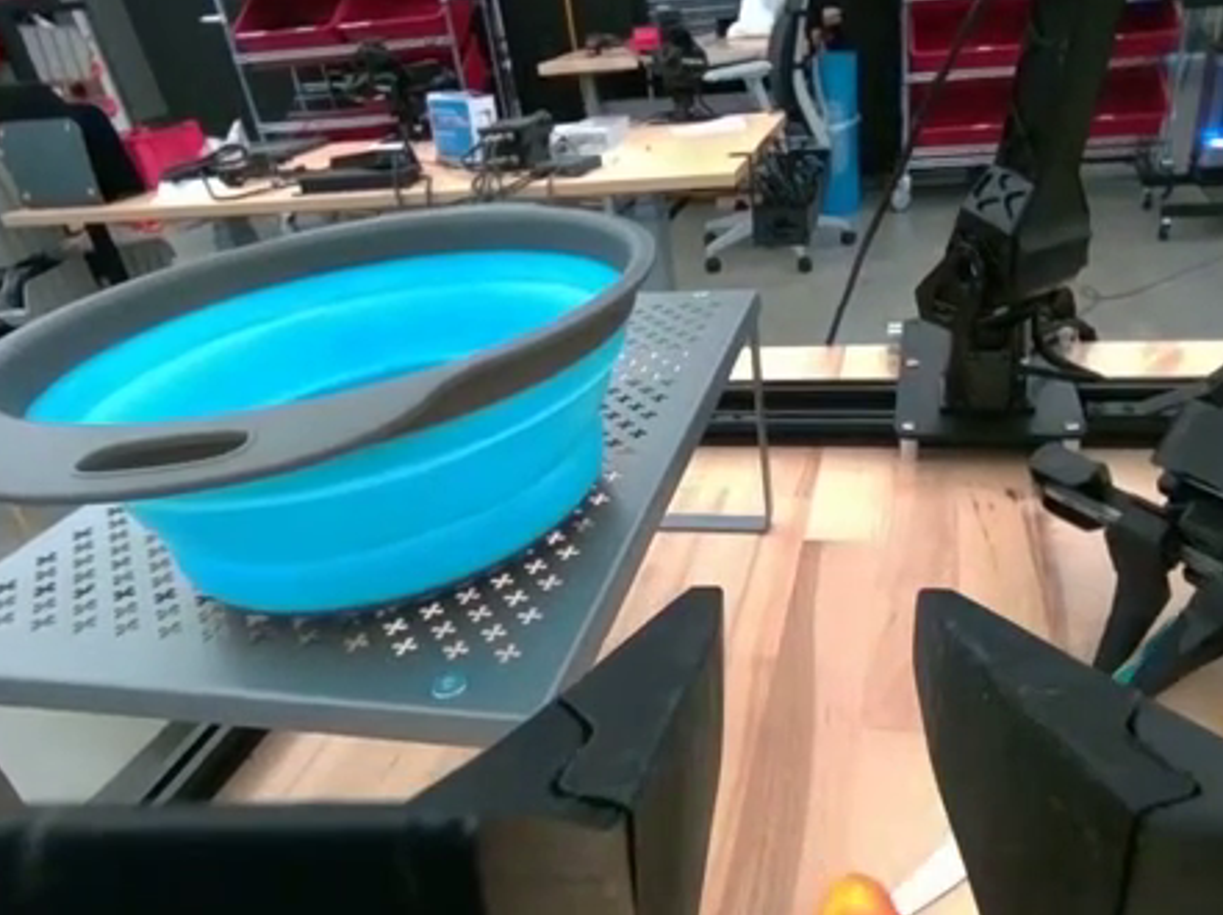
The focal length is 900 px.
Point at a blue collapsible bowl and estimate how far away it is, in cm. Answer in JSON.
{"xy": [287, 445], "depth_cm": 18.4}
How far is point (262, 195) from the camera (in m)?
2.021
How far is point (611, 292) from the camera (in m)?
0.248
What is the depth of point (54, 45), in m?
2.315
